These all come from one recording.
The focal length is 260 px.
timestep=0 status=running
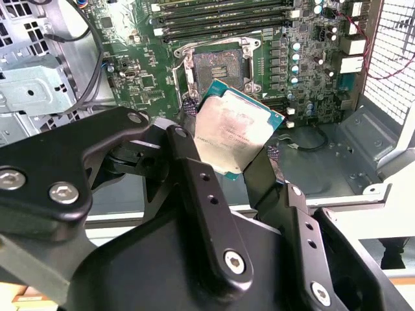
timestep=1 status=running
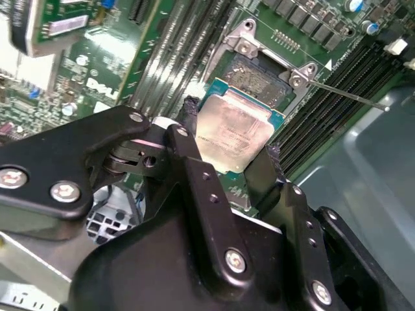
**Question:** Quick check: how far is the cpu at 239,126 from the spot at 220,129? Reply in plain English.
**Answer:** In the real scene, the cpu at 239,126 and the spot at 220,129 are separated by 0.011 meters, point to point.

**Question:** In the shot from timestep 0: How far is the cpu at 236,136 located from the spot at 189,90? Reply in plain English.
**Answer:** In the real scene, the cpu at 236,136 and the spot at 189,90 are separated by 0.207 meters, point to point.

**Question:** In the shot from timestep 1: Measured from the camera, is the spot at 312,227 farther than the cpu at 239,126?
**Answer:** no

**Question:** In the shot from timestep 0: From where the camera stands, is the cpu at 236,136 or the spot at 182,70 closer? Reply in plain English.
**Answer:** Of the cpu at 236,136 and the spot at 182,70, the one in front from the camera's view is the cpu at 236,136.

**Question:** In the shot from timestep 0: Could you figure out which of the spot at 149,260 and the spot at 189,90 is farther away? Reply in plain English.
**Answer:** Between the spot at 189,90 and the spot at 149,260, the one that lies farther from the camera is the spot at 189,90.

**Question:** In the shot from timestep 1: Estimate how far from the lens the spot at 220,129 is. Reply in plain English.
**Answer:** Looking through the camera, the spot at 220,129 is about 0.142 meters away.

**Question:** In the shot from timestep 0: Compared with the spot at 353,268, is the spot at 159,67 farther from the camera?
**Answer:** yes

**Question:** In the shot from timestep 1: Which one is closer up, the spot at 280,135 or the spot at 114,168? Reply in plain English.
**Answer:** For the spot at 280,135 versus the spot at 114,168, closer to the camera is the spot at 114,168.

